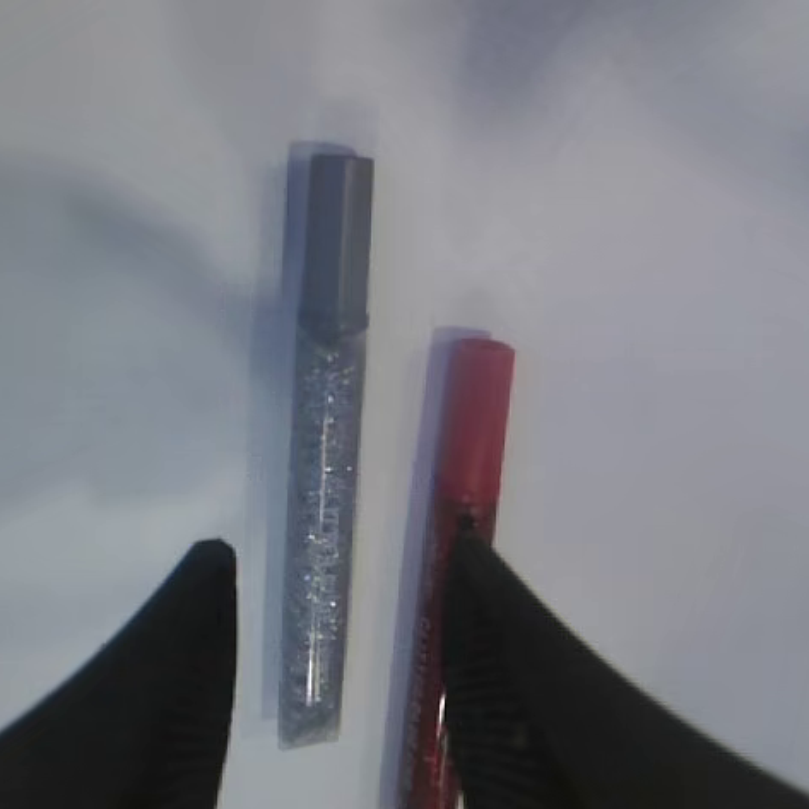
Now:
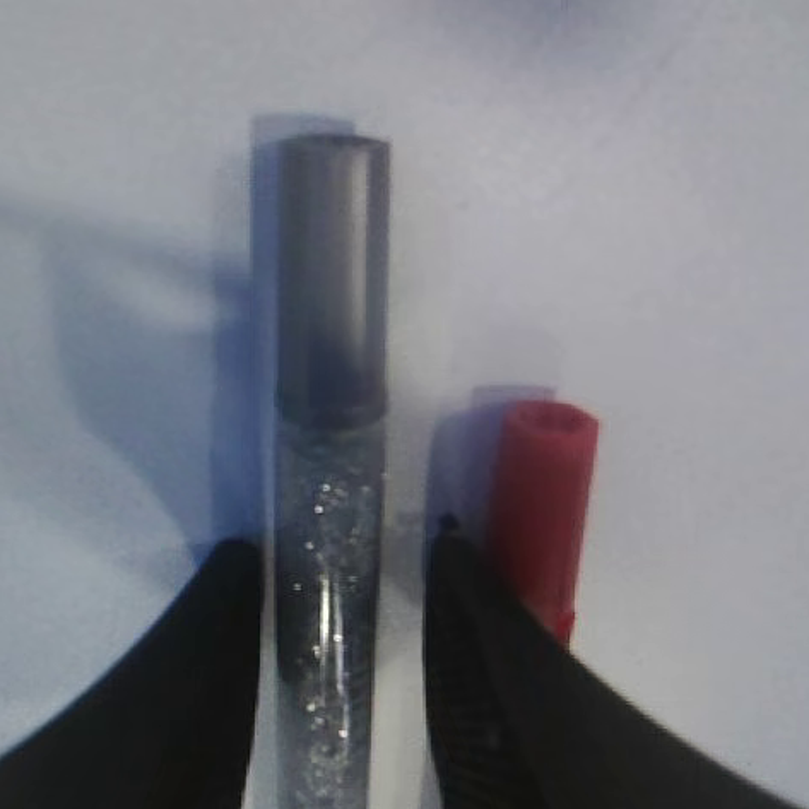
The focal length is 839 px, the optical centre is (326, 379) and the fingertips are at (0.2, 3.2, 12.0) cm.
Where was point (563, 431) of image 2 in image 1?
[493, 352]
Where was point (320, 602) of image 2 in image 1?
[316, 454]
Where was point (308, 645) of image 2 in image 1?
[308, 486]
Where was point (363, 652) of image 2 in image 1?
[345, 489]
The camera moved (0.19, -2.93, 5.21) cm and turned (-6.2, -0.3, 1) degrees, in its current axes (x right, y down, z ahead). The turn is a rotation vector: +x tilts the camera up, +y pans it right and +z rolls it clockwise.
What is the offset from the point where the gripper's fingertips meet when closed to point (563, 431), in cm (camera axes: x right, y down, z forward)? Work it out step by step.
In image 1: (493, 352)
Lens distortion: small
With the camera's turn undone = (493, 352) rotated by (6.2, 0.3, -1) degrees = (498, 257)
Disparity in y = 257 - 431 = -174 px
Pixels from centre = 257 - 379 = -122 px
Depth = (focal length * move down - pixels from centre * move ahead) / disparity = (839 * (-2.93) - (-122) * 5.21) / (-174) = (-2458.27 - (-635.62)) / (-174) = -1822.65 / (-174) = 10.5 cm
Right of the camera = (x - centre x) * depth / focal length = (563 - 326) * 10.5 / 839 = 3.0 cm
Down from the camera = (y - centre y) * depth / focal length = (431 - 379) * 10.5 / 839 = 0.7 cm
From the fingertips = (right, down, depth) - fingertips = (3.0, 0.7, 10.5) - (0.2, 3.2, 12.0) = (2.8, -2.5, -1.5) cm
Between the fingers? no
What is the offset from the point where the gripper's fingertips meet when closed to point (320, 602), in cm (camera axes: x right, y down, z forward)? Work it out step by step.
In image 1: (316, 454)
Lens distortion: small
With the camera's turn undone = (316, 454) rotated by (6.2, 0.3, -1) degrees = (321, 363)
Disparity in y = 363 - 602 = -239 px
Pixels from centre = 363 - 379 = -16 px
Depth = (focal length * move down - pixels from centre * move ahead) / disparity = (839 * (-2.93) - (-16) * 5.21) / (-239) = (-2458.27 - (-83.36)) / (-239) = -2374.91 / (-239) = 9.9 cm
Right of the camera = (x - centre x) * depth / focal length = (320 - 326) * 9.9 / 839 = -0.1 cm
Down from the camera = (y - centre y) * depth / focal length = (602 - 379) * 9.9 / 839 = 2.6 cm
From the fingertips = (right, down, depth) - fingertips = (-0.1, 2.6, 9.9) - (0.2, 3.2, 12.0) = (-0.3, -0.6, -2.1) cm
Between the fingers? maybe
